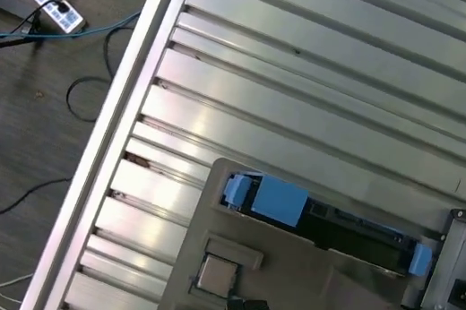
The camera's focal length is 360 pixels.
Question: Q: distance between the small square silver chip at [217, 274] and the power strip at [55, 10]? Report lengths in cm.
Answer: 121.2cm

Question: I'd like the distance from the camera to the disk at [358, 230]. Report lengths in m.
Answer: 0.196m

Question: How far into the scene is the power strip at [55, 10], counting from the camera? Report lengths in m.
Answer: 1.183m

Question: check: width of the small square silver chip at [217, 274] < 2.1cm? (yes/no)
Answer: no

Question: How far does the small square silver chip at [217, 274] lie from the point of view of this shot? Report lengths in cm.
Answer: 33.1cm

